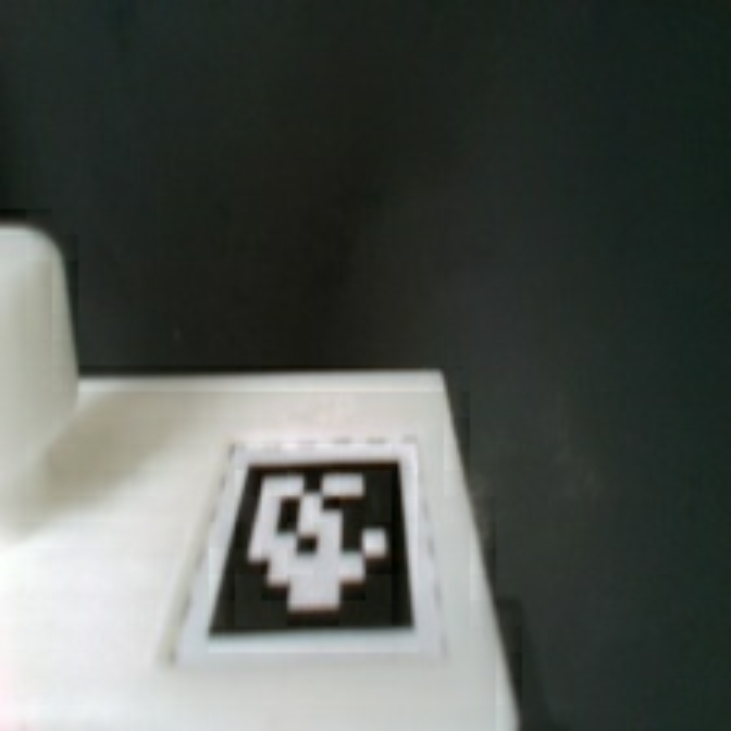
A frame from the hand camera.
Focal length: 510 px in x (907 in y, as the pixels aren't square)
Prompt: What depth would a depth sensor at the camera report for point (x=709, y=582) in cm? Just the number.
Response: 14.7

Prompt: What depth would a depth sensor at the camera report for point (x=468, y=93) in cm? Just the number.
Response: 11.7

Prompt: What depth would a depth sensor at the camera report for point (x=657, y=595) in cm? Just the number.
Response: 14.8

Prompt: What depth would a depth sensor at the camera report for point (x=680, y=445) in cm? Just the number.
Response: 13.7

Prompt: What depth would a depth sensor at the camera report for point (x=47, y=96) in cm? Just the number.
Response: 11.7

Prompt: What depth would a depth sensor at the camera report for point (x=654, y=504) in cm? Just the number.
Response: 14.1

Prompt: the depth at point (x=226, y=125) in cm? Just the number.
Response: 11.8

Prompt: Length of the straight line joining point (x=657, y=595) and point (x=468, y=93) in cm? Just the number.
Response: 9.9

